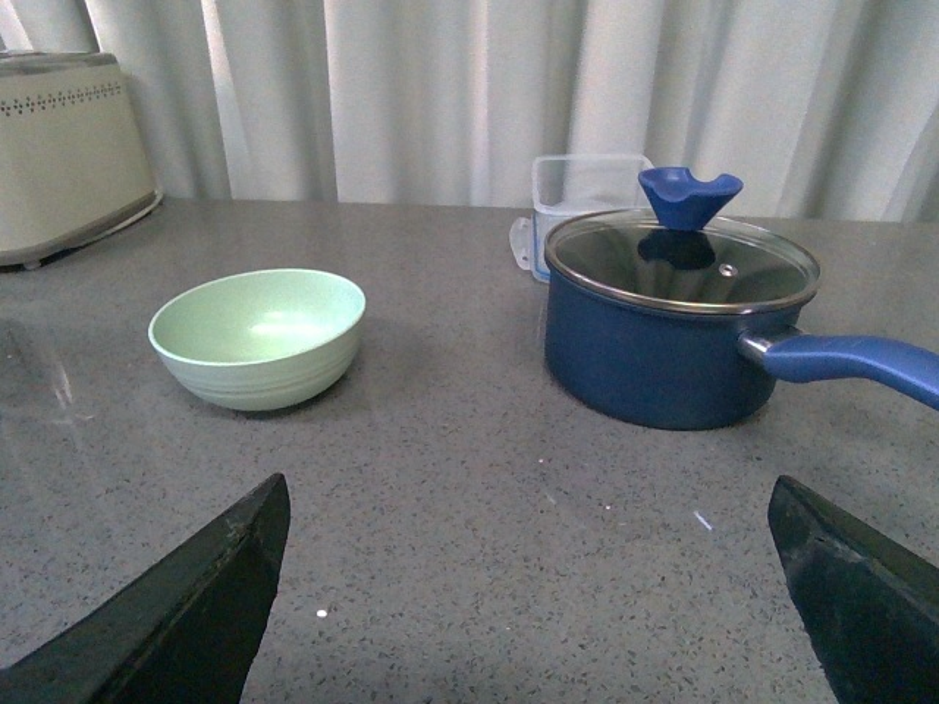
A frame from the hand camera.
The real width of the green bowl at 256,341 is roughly 126 mm.
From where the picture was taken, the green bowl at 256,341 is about 439 mm away.
